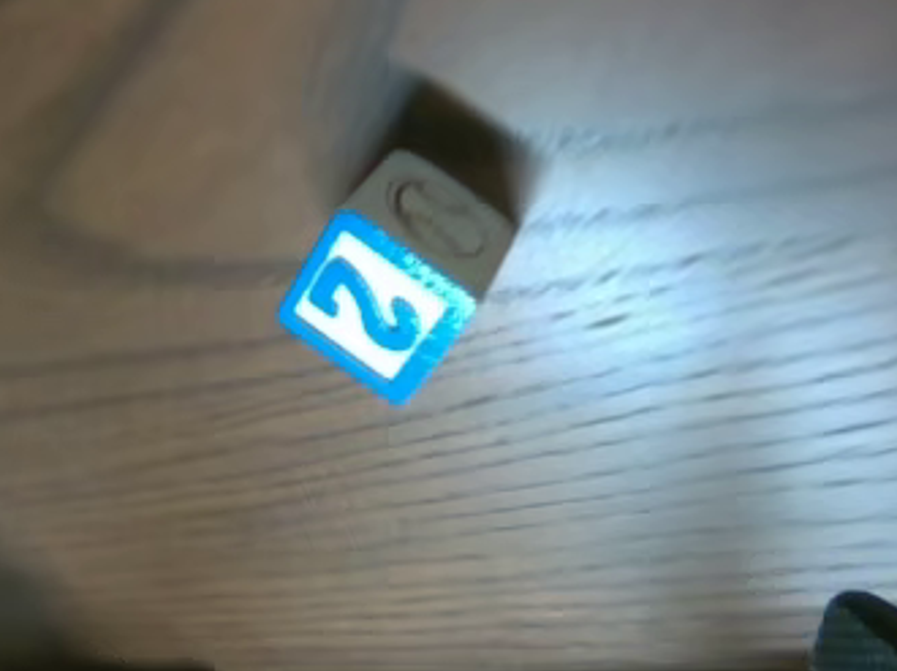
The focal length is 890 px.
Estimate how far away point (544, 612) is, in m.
0.224
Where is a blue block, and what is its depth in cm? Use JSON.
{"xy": [379, 313], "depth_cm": 15.6}
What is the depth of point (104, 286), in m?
0.219
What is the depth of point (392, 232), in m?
0.151
